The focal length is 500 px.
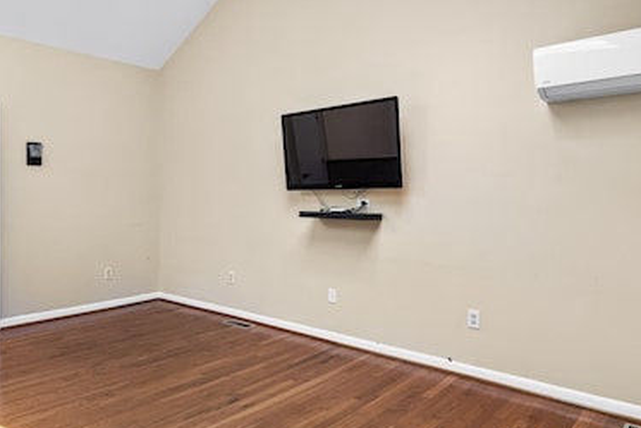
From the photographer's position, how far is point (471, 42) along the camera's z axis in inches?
148

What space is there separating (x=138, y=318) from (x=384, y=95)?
3282mm

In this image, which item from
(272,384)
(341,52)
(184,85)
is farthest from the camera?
(184,85)

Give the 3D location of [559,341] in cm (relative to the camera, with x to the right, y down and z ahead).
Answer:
(149, 82, 350)

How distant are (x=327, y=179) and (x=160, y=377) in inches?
82.5

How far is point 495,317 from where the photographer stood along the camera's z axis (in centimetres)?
373

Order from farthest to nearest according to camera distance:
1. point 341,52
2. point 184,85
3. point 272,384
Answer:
point 184,85
point 341,52
point 272,384

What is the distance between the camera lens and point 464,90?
3.81 metres

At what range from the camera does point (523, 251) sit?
361cm

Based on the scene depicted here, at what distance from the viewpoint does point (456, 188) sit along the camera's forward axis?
3867 mm

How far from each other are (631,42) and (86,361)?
412cm

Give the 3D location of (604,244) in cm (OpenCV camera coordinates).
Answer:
(168, 19, 334)

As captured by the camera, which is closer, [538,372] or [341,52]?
[538,372]

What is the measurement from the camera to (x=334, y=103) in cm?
447

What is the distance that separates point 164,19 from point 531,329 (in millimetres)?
4525

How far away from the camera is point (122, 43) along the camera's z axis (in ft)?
17.2

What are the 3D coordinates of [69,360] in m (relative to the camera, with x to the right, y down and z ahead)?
(-1.99, 1.16, 3.72)

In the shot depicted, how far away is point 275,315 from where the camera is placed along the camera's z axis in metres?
4.93

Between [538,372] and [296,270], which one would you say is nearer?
[538,372]

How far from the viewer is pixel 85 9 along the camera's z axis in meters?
4.61

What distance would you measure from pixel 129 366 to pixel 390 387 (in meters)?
1.92

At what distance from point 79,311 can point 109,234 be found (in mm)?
902

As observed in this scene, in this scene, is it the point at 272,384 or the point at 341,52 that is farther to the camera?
the point at 341,52
